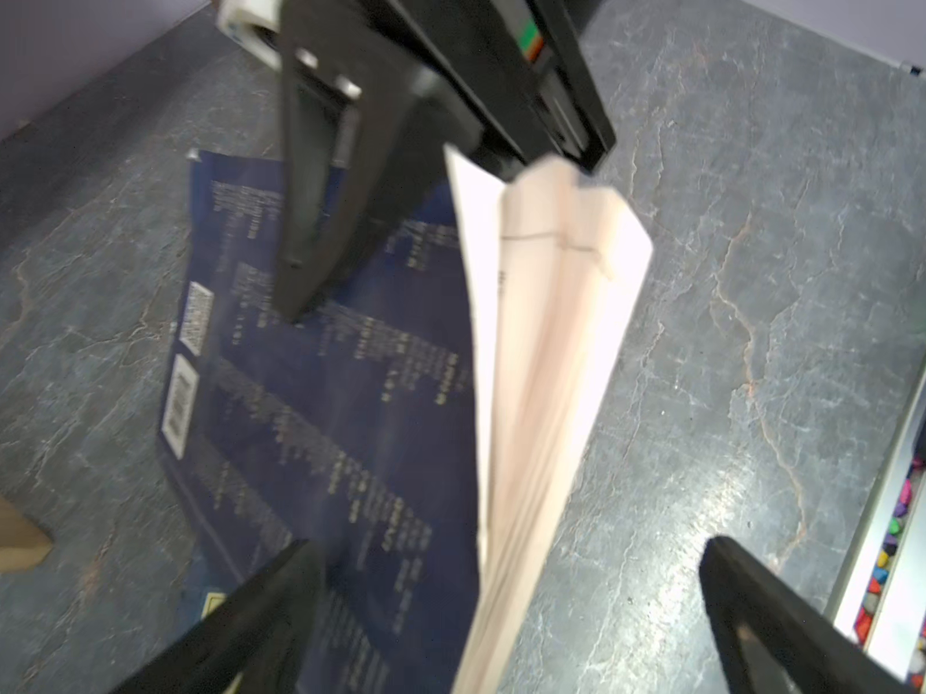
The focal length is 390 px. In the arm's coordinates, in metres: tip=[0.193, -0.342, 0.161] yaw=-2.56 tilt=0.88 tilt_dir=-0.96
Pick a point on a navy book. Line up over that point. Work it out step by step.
Navy book: at (313, 421)
Where the gripper would land: (500, 567)
Offset right in the image ~ -0.053 m
Offset up in the image ~ 0.034 m
Image right, in the arm's axes = (cos(yaw), sin(yaw)) = (cos(-2.56), sin(-2.56)) = (-0.836, -0.549)
Image up, in the arm's axes = (-sin(yaw), cos(yaw)) = (0.549, -0.836)
Move = offset right * image right + offset up * image up = -0.053 * (-0.836, -0.549) + 0.034 * (0.549, -0.836) = (0.063, 0.001) m
Goal = tip + move = (0.193, -0.342) + (0.063, 0.001) = (0.256, -0.341) m
Distance to move = sqrt(0.063**2 + 0.001**2) = 0.063 m
Lined up to begin with (within 0.02 m)? 0.063 >= 0.02, so no
